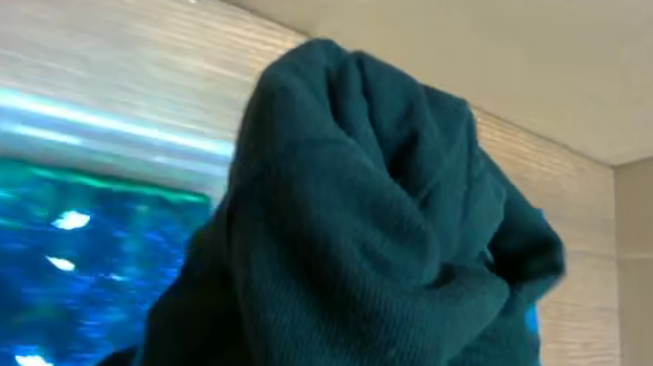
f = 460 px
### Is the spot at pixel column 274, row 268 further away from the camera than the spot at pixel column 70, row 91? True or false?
false

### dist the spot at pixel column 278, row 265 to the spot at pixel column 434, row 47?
48.8cm

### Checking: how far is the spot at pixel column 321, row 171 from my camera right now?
7.8cm

